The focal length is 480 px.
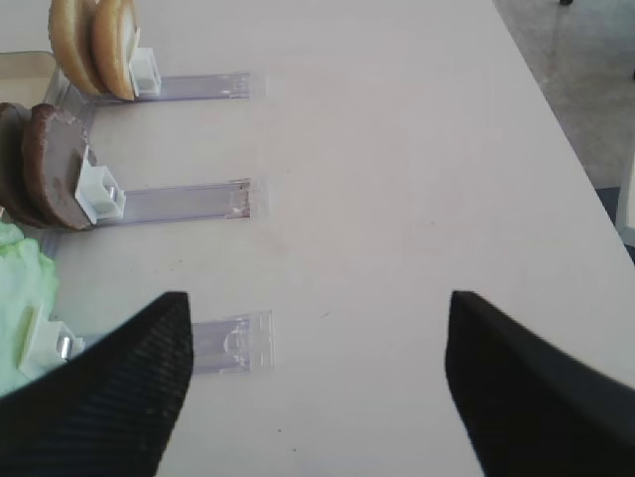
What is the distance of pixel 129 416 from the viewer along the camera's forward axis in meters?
0.09

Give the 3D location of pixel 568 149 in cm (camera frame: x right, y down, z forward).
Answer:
(20.6, -6.1, 40.6)

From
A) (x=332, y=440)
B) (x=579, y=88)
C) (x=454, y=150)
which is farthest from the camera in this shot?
(x=579, y=88)

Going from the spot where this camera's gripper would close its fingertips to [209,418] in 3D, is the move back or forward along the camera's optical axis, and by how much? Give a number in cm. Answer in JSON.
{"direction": "forward", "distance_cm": 14.9}

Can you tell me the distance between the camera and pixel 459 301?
11.3 centimetres

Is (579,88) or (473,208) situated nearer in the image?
(473,208)

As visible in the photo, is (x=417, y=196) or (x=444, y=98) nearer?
(x=417, y=196)

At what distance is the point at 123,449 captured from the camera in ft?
0.27

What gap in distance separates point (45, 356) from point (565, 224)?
1.141 ft

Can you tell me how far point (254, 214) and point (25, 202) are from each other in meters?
0.14

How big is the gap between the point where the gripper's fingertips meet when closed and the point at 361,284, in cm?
20.3

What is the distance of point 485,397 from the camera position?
10.0cm

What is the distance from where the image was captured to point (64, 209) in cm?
28.8

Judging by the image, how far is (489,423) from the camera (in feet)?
0.32

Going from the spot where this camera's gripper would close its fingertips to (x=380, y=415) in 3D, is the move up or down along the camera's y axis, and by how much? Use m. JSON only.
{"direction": "down", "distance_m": 0.084}

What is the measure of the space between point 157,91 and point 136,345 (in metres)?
0.37

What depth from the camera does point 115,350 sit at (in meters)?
0.09

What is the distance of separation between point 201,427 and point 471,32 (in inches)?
17.62

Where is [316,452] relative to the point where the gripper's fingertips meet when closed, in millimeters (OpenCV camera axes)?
(-2, 99, 141)

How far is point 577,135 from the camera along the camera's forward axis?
1.55m

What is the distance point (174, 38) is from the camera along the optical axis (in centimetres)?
47.9

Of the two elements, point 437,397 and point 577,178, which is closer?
point 437,397

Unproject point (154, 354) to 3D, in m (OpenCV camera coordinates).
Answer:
(-0.033, 0.026, 0.096)

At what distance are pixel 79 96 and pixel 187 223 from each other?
156 mm

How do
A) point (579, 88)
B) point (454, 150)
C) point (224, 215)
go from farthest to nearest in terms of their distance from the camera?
point (579, 88) > point (454, 150) > point (224, 215)

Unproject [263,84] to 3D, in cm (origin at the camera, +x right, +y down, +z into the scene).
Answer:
(-5.2, -12.5, 44.0)

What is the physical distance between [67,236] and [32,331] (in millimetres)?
97
